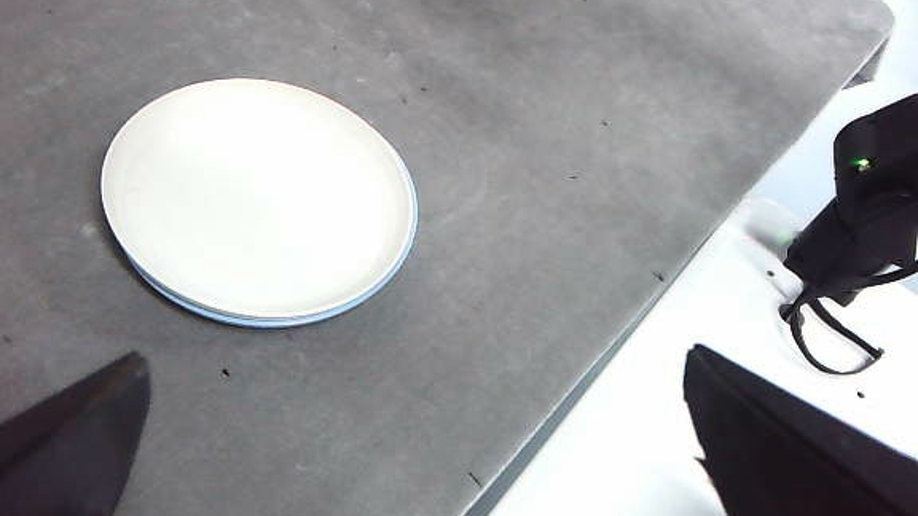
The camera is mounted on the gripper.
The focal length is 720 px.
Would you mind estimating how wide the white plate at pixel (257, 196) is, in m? 0.211 m
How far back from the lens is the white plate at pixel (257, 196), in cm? 50.9 cm
